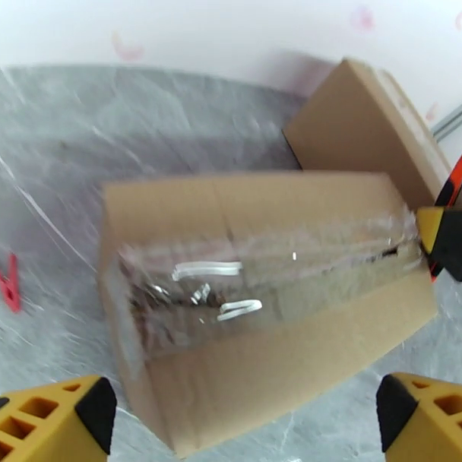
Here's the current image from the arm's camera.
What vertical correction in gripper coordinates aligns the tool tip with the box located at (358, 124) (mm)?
up 43
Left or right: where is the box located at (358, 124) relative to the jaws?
right
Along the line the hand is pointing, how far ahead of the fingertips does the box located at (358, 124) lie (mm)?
331
